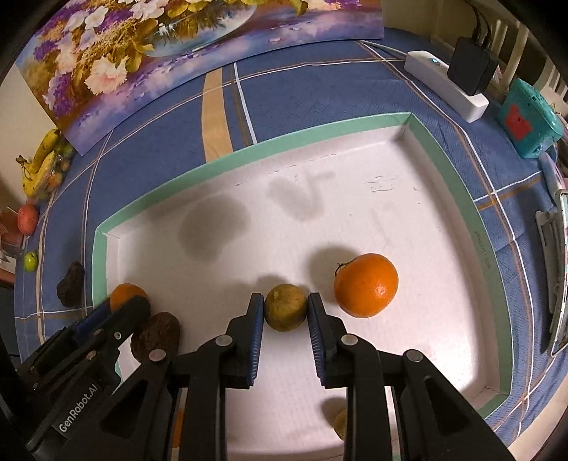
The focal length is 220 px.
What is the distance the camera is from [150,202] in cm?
15.0

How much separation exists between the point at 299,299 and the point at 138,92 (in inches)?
14.45

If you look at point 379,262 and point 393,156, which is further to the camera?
point 393,156

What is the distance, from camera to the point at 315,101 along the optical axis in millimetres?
172

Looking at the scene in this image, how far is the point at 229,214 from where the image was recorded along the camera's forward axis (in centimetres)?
15.5

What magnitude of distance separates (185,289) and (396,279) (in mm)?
138

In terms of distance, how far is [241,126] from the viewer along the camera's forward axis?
0.174 meters

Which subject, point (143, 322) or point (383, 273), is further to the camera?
point (143, 322)

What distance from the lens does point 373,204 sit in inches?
5.47

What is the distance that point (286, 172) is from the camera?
15.6 cm

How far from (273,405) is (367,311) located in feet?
0.287

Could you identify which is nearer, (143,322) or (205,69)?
(143,322)

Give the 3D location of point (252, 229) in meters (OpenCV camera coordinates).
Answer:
(-0.021, -0.009, 0.148)

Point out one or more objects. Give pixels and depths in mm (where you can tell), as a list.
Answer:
- small olive-brown fruit (285, 306): 108 mm
- stem (339, 267)
- tray floor (355, 198): 142 mm

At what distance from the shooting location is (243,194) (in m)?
0.157

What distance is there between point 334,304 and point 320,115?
0.504ft

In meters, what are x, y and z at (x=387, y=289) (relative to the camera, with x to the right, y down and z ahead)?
(0.050, 0.022, 0.094)

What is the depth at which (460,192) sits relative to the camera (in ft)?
0.350
